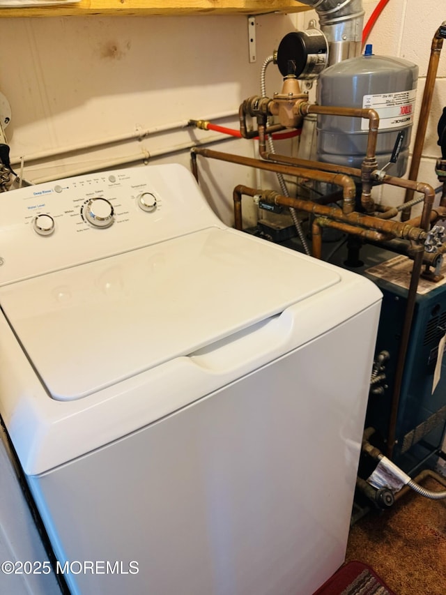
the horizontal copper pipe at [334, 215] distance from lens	1.57 m
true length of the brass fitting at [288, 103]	0.14 m
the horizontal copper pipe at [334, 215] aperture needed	0.03 m
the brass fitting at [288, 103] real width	0.09 m
